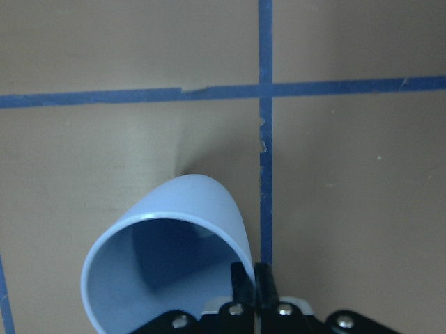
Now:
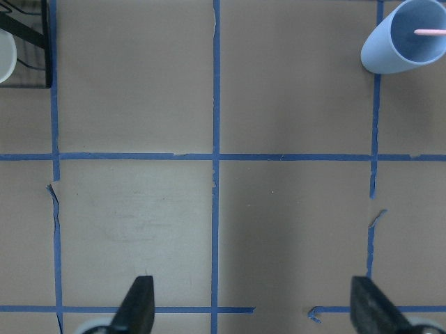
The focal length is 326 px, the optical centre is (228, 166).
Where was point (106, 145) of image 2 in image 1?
[51, 77]
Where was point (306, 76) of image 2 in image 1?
out of view
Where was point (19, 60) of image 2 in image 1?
out of view
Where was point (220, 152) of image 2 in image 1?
[274, 80]
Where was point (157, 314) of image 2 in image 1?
out of view
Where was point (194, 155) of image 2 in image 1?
[221, 89]
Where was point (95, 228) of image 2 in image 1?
[56, 229]
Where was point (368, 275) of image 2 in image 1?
out of view
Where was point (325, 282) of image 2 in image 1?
out of view
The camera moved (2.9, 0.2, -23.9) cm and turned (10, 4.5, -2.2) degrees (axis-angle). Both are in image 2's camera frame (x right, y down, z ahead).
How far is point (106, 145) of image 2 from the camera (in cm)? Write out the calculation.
Same point in image 1: (51, 77)
Lens distortion: small
Corrected for the turn = (51, 77) rotated by (-10, -4.5, 2.2) degrees = (26, 126)
Disparity in x = 26 − 106 = -80 px
Pixels from centre = 26 − 228 = -202 px
Depth = (focal length × move right − pixels from centre × move ahead) / disparity = (326 × 2.9 − (-202) × (-23.9)) / (-80) = (945.4 − 4827.8) / (-80) = -3882.4 / (-80) = 48.5 cm
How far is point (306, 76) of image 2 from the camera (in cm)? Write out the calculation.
Same point in image 1: out of view, so can't triangulate
Depth by eye ≈ 48.0 cm
